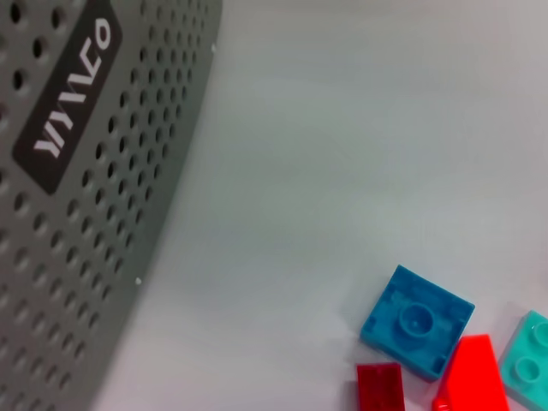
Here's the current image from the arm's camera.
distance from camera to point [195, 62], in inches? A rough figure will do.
9 in
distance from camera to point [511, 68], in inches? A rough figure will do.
10 in
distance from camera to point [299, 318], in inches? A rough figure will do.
8 in
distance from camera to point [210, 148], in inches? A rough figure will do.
10 in
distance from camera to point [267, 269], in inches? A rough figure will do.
9 in
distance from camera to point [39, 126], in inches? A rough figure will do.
5 in
